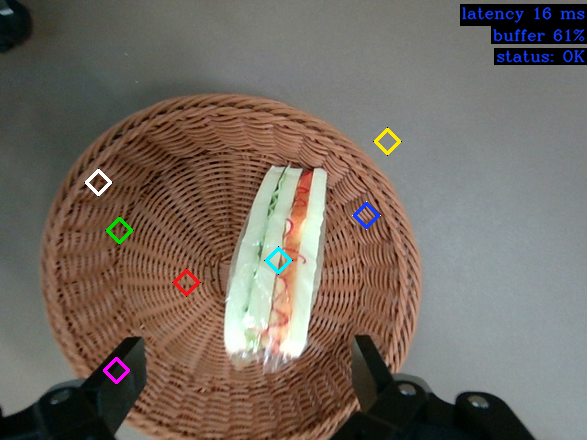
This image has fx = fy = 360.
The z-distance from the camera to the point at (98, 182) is 10.6 in.
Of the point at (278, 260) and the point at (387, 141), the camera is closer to the point at (278, 260).
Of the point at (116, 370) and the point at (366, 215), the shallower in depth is the point at (116, 370).
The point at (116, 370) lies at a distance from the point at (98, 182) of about 7.6 in.
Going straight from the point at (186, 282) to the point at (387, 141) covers 8.4 in.
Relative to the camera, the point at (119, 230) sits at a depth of 12.2 in.
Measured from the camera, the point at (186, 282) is 12.4 in away.
